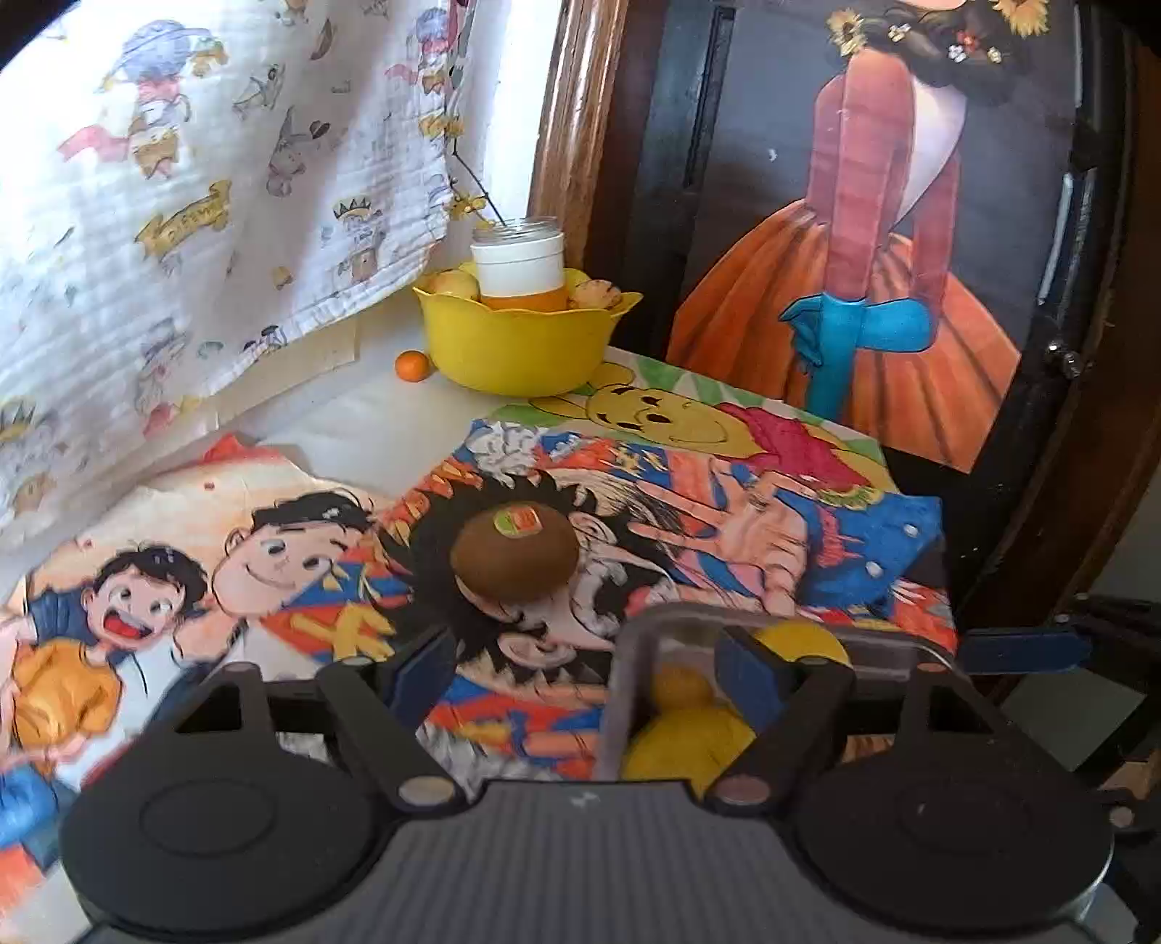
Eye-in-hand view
In the image, the bowl located at column 514, row 352 is, relative to the printed white cloth located at column 219, row 178, on the right.
Since the small orange located at column 413, row 365 won't move, the printed white cloth located at column 219, row 178 must go to the right in the image to meet it.
Pushing the bowl located at column 514, row 352 to the printed white cloth located at column 219, row 178 moves it, in depth from the camera, closer
Horizontal move in the image needed to bring the brown kiwi to the printed white cloth located at column 219, row 178: left.
toward the bowl located at column 514, row 352, the camera-relative depth direction for the brown kiwi: farther
